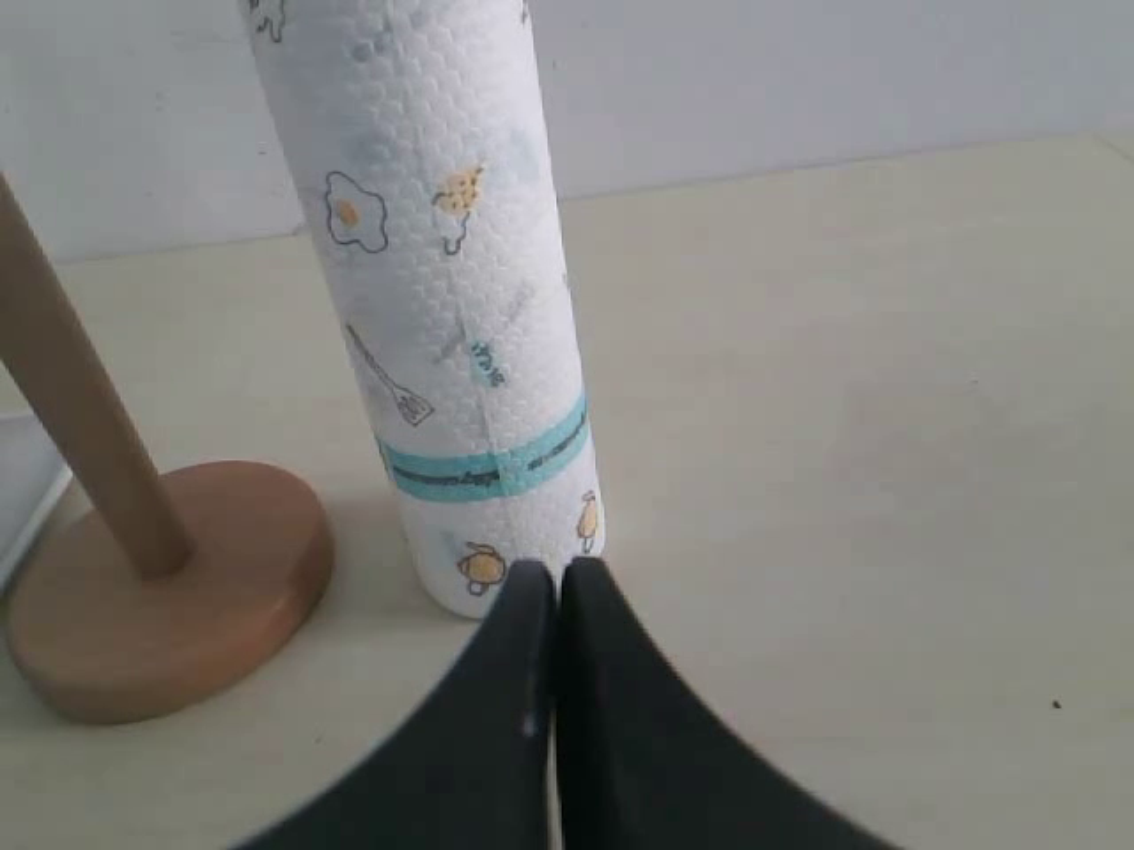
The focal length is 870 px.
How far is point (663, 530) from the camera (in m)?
0.38
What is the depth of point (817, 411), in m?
0.43
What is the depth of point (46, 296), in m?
0.29
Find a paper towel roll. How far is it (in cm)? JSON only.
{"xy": [408, 110], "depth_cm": 23.7}
